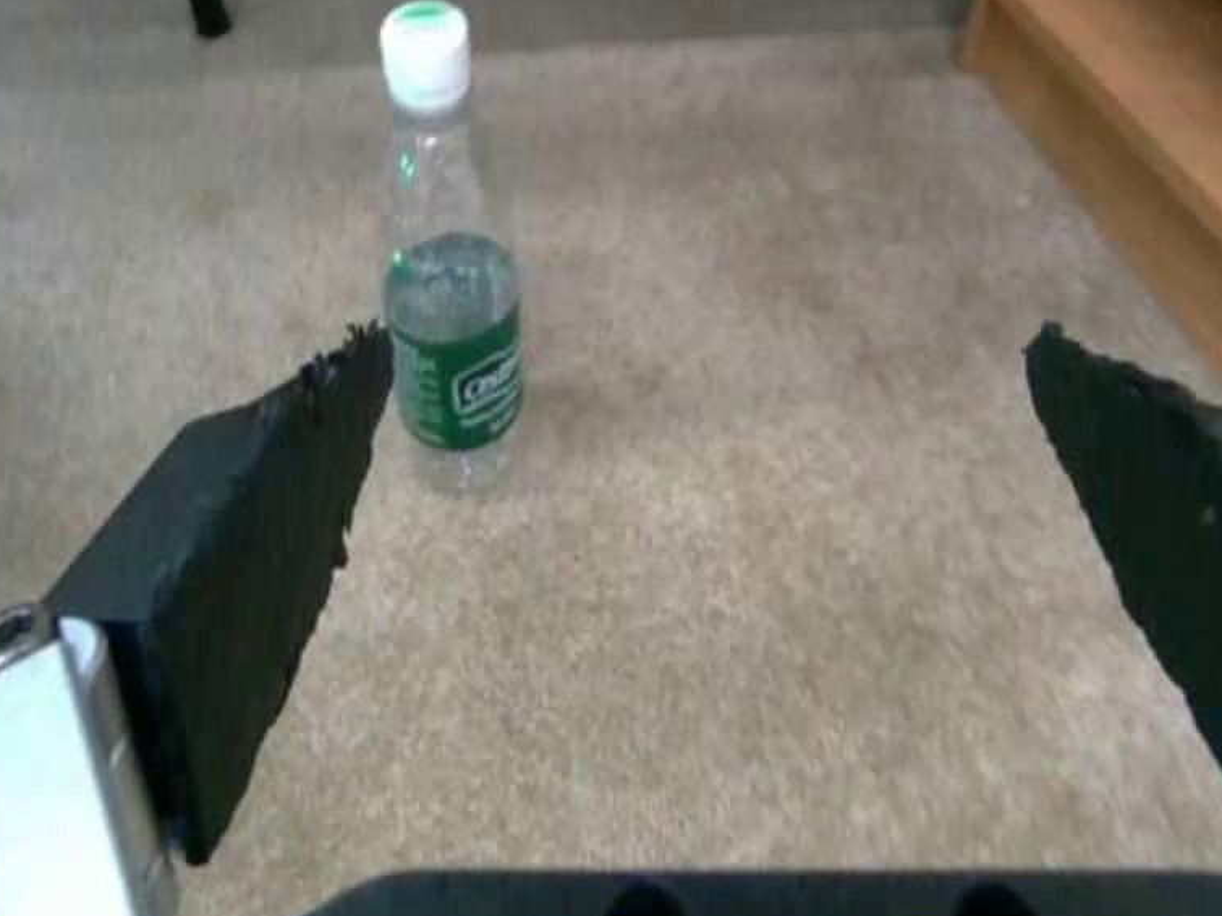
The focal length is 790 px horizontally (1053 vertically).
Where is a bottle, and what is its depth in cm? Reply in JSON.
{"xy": [450, 287], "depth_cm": 33.9}
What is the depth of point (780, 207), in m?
0.55
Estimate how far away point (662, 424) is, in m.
0.44
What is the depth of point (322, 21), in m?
0.66
